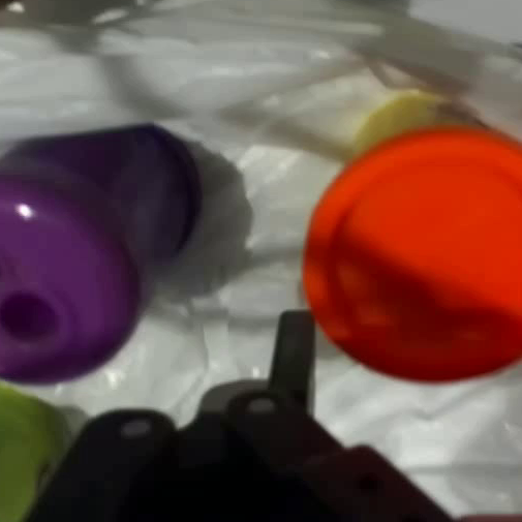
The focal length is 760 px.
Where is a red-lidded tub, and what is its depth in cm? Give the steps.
Location: (444, 254)
Edge pixels: (380, 372), (511, 138)
Apparent span = √((511 − 380)² + (372 − 138)²) = 268 px
Real span ≈ 5.1 cm
Distance from the camera = focal length × real span ÷ apparent span = 760 × 5.1 ÷ 268 = 14.5 cm
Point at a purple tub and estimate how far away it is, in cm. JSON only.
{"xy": [21, 276], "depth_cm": 13.9}
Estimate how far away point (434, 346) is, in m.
0.144
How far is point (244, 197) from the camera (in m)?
0.194
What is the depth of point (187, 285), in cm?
20.4
